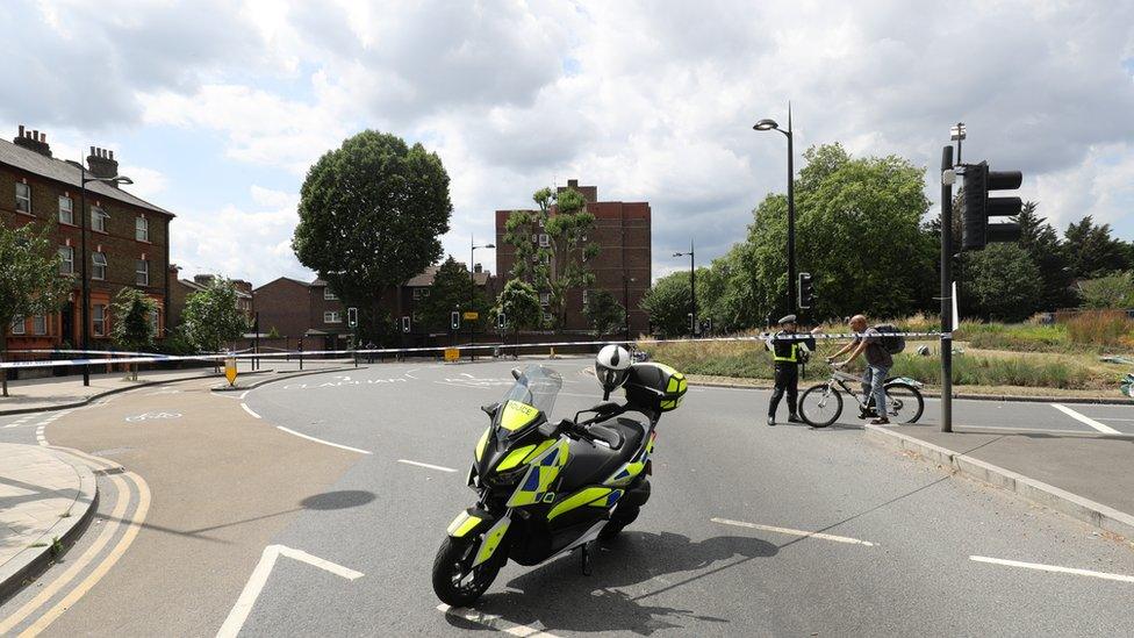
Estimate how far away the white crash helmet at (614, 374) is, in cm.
477.3
